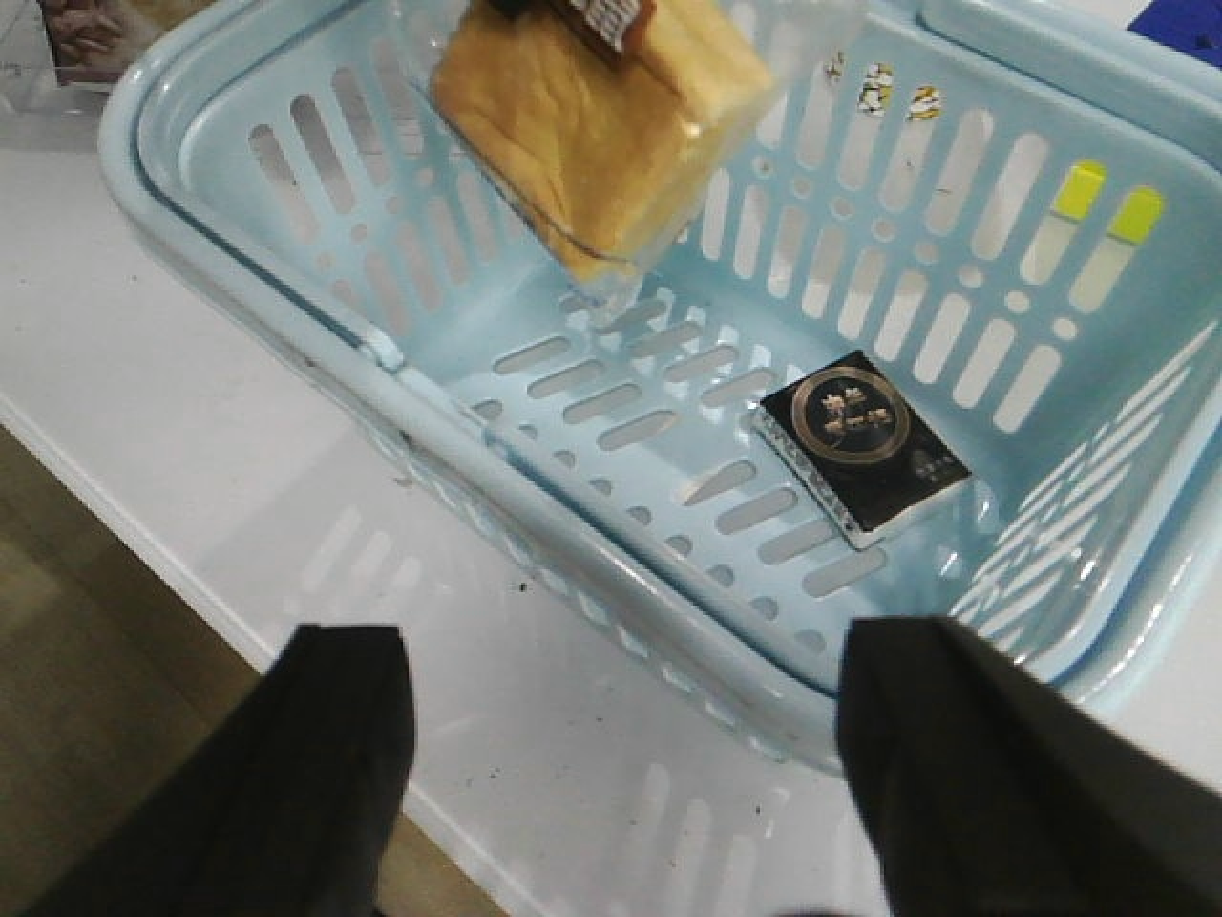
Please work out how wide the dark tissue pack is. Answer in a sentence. I'd estimate 7 centimeters.
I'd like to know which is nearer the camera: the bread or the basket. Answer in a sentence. The bread is closer to the camera.
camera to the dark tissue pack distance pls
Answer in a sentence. The depth is 39 centimeters.
